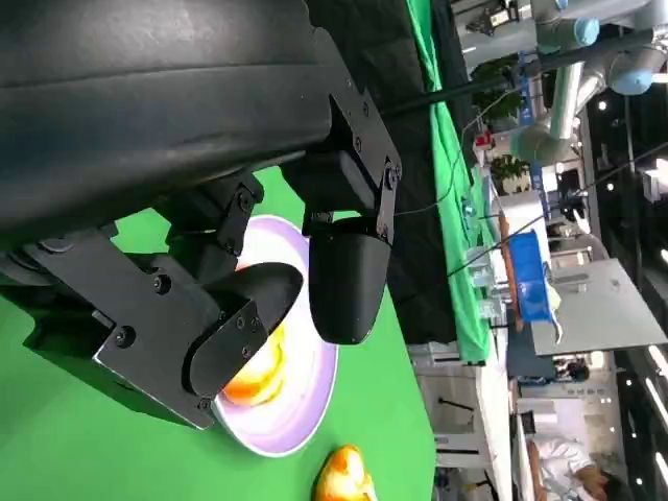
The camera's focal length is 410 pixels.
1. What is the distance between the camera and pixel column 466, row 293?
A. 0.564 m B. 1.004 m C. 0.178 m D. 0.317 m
B. 1.004 m
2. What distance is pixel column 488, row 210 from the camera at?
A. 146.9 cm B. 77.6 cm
A. 146.9 cm
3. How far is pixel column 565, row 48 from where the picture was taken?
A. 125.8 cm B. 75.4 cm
A. 125.8 cm
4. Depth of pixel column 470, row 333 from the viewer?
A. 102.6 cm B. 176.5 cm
A. 102.6 cm
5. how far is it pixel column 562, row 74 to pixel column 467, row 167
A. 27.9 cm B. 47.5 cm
B. 47.5 cm
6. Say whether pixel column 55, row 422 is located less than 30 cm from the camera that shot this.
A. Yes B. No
A. Yes
